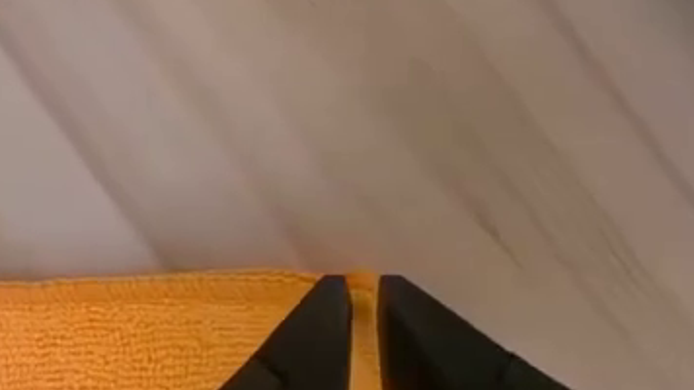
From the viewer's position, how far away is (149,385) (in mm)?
140

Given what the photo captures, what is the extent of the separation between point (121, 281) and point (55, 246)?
18 millimetres

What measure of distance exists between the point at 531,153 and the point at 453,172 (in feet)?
0.055

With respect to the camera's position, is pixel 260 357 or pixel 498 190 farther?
pixel 498 190

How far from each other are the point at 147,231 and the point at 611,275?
4.02 inches

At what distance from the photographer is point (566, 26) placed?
135mm

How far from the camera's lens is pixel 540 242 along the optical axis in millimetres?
137

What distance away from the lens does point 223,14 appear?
137 mm

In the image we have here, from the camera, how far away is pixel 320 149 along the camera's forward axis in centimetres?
13.8

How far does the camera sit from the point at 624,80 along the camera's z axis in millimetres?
135

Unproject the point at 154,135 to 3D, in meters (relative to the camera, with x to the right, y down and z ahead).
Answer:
(-0.043, -0.013, 0.140)

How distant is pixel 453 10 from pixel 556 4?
0.021 meters

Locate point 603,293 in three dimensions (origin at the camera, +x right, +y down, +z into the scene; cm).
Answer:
(5.5, 2.1, 13.8)

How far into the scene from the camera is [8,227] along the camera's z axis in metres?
0.143

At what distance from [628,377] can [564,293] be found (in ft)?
0.077

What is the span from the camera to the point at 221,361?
138 mm

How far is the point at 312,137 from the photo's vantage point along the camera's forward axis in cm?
13.8

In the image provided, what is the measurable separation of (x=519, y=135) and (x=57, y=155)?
0.103 m

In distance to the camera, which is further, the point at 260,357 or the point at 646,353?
the point at 646,353

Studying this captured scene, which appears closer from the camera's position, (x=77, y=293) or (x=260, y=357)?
(x=260, y=357)

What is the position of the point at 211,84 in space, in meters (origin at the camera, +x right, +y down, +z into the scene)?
(-0.030, -0.024, 0.138)
